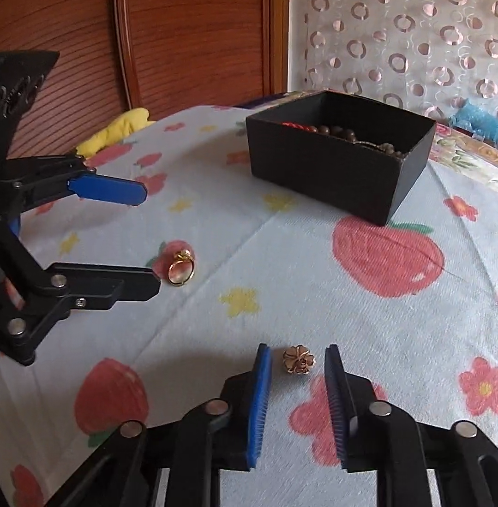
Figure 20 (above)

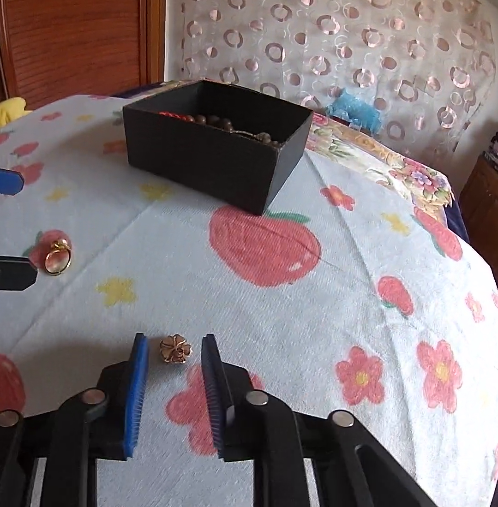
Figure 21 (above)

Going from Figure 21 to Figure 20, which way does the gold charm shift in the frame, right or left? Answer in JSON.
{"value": "right"}

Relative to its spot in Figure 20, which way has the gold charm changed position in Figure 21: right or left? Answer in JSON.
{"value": "left"}

